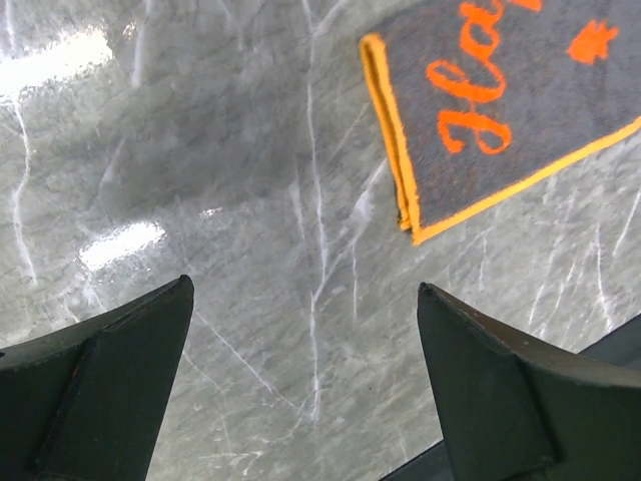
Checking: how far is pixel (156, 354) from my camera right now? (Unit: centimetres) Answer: 11.7 centimetres
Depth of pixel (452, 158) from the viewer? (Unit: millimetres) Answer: 237 millimetres
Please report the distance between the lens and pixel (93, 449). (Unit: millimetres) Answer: 86 millimetres
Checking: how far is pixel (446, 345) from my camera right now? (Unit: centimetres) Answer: 11.6 centimetres
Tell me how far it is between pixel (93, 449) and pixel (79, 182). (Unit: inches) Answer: 4.9 inches
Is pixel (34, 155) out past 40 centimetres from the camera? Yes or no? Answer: no
